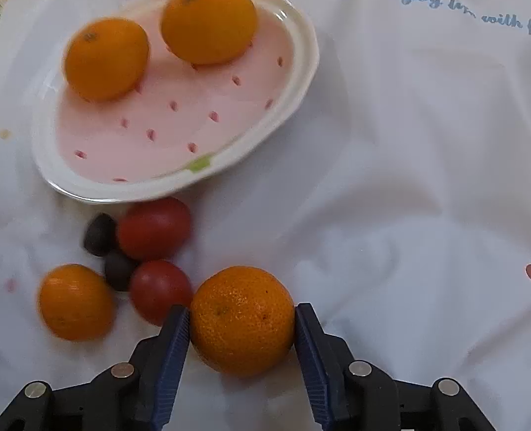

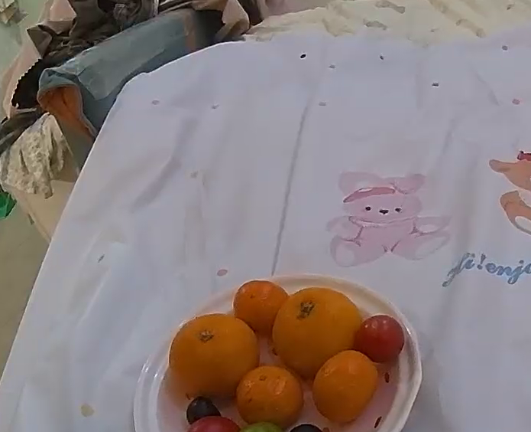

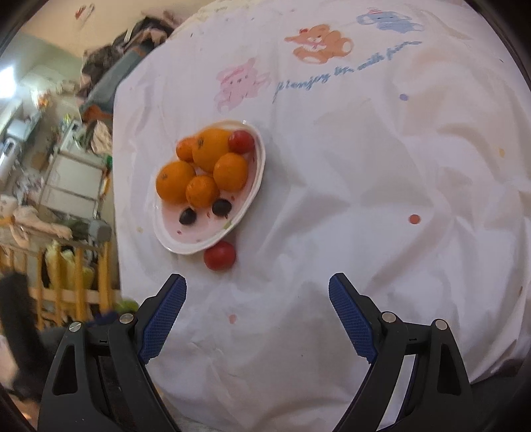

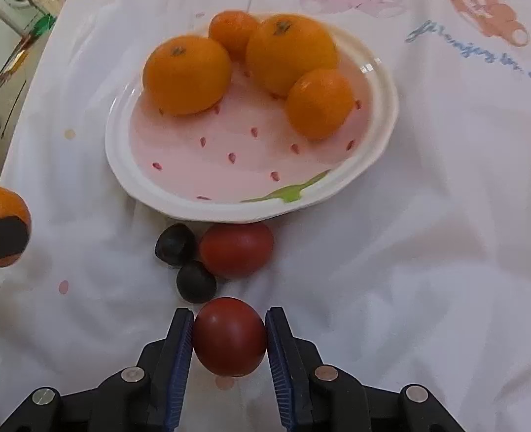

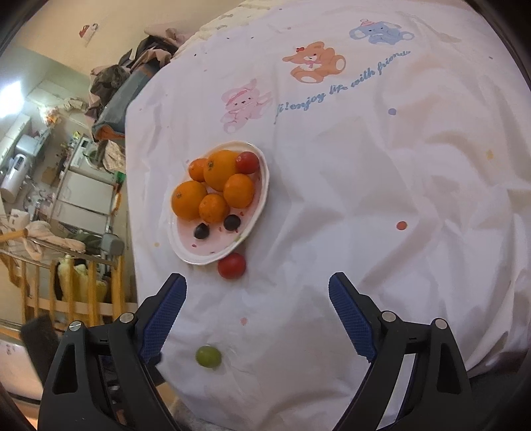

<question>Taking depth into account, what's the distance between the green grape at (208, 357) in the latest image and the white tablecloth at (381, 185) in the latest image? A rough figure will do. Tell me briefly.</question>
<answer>Around 0.28 m.</answer>
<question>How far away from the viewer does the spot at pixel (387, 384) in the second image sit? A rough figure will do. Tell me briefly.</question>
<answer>Depth: 0.28 m.</answer>
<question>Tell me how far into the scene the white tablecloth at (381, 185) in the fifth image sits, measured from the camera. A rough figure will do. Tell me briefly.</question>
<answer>Somewhere near 0.17 m.</answer>
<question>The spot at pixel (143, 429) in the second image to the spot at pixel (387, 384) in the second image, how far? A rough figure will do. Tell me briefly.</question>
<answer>Looks like 0.16 m.</answer>
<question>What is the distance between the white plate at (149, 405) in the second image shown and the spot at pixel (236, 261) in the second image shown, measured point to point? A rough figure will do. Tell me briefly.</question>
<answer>Around 0.17 m.</answer>
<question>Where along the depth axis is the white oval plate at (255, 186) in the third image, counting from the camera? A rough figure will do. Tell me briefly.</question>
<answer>Around 0.21 m.</answer>
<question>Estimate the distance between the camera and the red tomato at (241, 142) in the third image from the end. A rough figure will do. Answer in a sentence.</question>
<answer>The depth is 0.22 m.</answer>
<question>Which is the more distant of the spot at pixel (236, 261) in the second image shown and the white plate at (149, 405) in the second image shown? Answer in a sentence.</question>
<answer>The spot at pixel (236, 261) in the second image shown sits farther back.</answer>
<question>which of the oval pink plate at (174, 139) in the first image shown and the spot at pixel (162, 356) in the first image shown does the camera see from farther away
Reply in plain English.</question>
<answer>The oval pink plate at (174, 139) in the first image shown, I'd say.</answer>
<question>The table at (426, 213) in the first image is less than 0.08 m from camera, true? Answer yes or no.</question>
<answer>No</answer>
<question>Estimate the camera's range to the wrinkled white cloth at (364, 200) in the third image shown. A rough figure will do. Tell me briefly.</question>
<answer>0.17 m or so.</answer>
